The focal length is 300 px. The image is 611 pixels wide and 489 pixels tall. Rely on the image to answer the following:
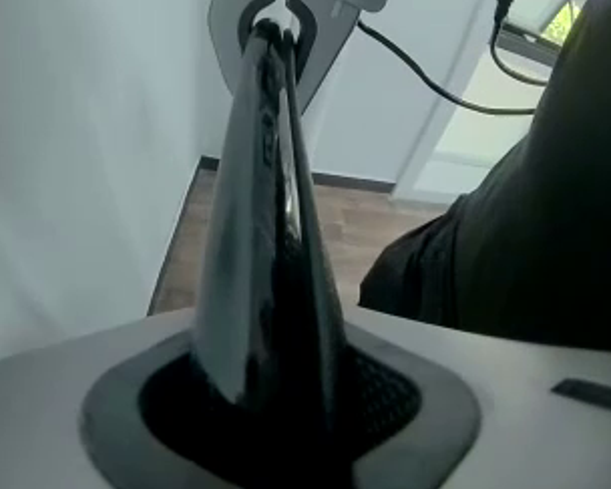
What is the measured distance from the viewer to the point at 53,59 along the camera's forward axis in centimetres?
26.8

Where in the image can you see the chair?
[272,226]

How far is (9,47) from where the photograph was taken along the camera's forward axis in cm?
19.1

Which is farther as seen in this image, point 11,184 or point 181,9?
point 181,9

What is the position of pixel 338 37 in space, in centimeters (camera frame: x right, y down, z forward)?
(2.5, -13.2, 16.6)

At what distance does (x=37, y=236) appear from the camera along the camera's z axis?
34.4 cm

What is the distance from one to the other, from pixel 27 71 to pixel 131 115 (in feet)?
1.126

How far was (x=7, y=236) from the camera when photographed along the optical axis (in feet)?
0.925

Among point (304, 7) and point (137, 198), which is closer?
point (304, 7)

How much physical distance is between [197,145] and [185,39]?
586 mm

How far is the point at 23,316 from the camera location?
1.112 ft

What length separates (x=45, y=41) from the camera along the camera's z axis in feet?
0.788

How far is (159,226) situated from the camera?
3.150 ft

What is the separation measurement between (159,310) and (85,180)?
70.5cm

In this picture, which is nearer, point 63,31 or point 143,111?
point 63,31

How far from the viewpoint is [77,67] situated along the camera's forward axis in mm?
324

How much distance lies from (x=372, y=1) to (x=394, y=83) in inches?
45.40

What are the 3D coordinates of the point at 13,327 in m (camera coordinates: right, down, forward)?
(-0.385, 0.142, 0.318)
